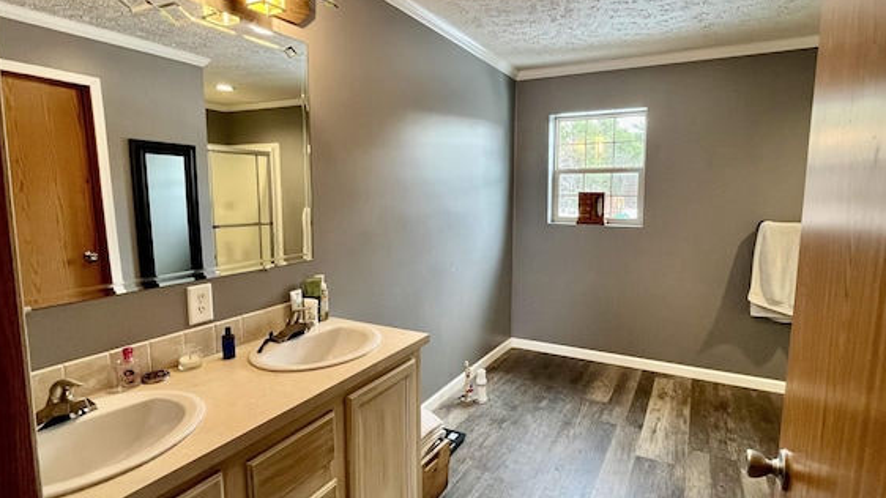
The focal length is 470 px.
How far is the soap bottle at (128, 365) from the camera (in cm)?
138.5
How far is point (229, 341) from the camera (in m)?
1.622
